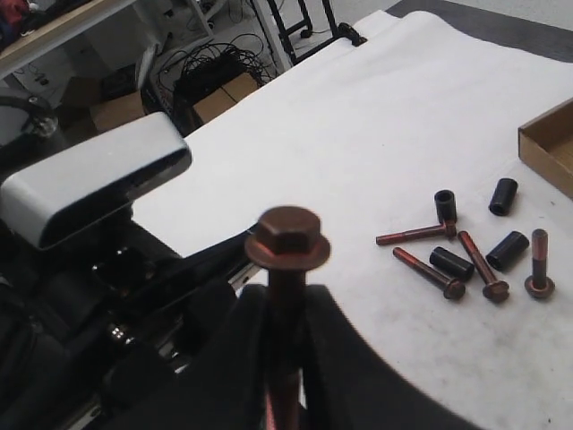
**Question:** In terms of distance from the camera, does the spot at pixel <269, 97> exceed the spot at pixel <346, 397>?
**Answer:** Yep

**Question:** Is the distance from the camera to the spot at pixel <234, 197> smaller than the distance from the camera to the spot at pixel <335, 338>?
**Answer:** Nope

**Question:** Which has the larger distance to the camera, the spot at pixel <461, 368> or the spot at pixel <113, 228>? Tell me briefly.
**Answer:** The spot at pixel <461, 368> is further.

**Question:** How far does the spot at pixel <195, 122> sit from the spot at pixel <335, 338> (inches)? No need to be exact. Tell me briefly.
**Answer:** ~77 in

